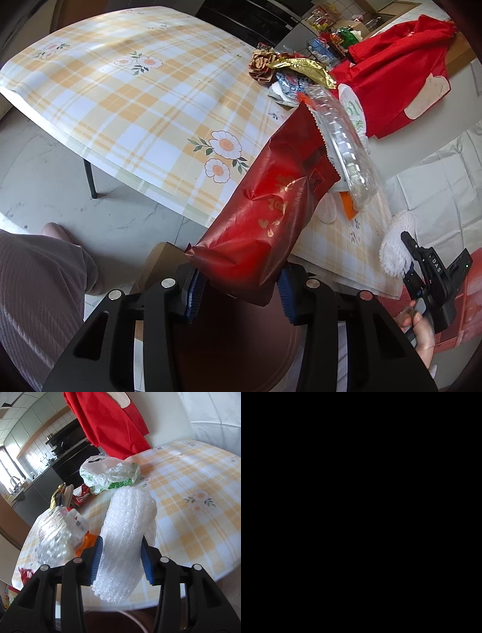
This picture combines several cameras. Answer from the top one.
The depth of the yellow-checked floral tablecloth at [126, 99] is 143 millimetres.
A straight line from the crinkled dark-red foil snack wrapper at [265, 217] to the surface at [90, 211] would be 626 millimetres long.
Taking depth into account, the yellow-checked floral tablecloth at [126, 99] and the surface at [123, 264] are 509 millimetres apart.
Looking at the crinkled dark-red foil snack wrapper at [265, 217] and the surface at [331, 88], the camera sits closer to the crinkled dark-red foil snack wrapper at [265, 217].
